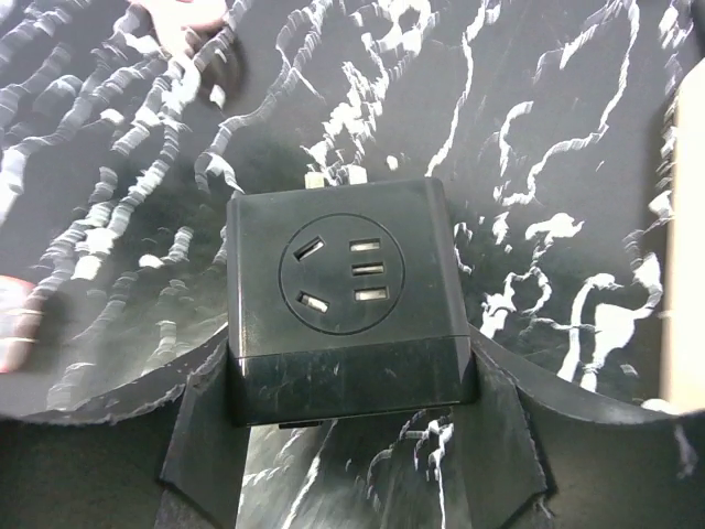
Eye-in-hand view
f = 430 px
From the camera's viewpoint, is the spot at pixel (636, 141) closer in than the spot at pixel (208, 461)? no
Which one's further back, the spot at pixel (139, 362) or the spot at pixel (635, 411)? The farther one is the spot at pixel (139, 362).
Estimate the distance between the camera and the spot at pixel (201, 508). Roughly 8.9 cm.
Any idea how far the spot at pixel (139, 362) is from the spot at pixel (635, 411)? Roughly 19.1 cm.
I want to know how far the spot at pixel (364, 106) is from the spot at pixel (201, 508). approx 19.1 cm
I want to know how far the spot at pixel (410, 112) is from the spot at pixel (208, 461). That's roughly 18.3 cm.
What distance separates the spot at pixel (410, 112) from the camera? Roughly 21.7 cm.
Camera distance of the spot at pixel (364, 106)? 22.1 cm.
